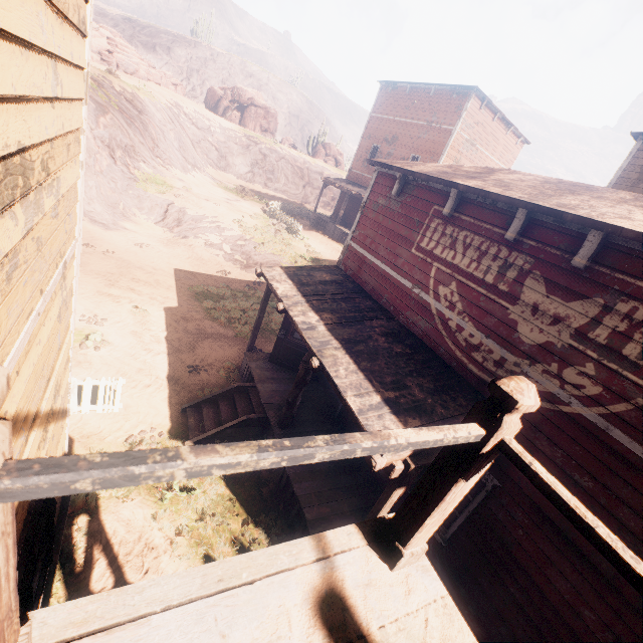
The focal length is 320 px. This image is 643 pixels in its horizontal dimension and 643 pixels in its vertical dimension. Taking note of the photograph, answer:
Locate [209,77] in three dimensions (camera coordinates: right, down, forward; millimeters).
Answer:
(-21331, -46392, 61219)

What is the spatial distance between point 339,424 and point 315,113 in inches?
3116

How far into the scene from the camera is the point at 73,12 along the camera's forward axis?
2051mm

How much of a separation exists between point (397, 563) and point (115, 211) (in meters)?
21.7

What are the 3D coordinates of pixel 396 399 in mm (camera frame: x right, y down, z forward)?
(1140, 1186, 4898)

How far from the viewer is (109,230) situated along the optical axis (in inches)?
649

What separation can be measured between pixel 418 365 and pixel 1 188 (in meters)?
5.54

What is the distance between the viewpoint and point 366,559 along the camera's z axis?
1.66 metres

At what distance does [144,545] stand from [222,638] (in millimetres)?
5675

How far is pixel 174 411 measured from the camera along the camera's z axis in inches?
319

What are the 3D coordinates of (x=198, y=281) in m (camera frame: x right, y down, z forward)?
(-5.74, -1.85, 14.99)

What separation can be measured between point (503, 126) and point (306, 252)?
51.0 ft

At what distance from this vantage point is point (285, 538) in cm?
630

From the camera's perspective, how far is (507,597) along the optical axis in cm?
467

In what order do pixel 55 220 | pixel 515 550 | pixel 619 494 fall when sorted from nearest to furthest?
pixel 55 220 → pixel 619 494 → pixel 515 550

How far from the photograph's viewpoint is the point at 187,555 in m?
5.52

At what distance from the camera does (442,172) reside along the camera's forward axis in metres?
6.84

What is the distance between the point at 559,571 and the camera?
4203 mm

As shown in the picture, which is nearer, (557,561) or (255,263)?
(557,561)

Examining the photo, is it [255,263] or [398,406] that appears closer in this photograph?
[398,406]

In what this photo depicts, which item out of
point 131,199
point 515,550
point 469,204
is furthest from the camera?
point 131,199

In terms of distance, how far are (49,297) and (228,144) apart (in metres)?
42.2

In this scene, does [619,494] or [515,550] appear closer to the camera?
[619,494]
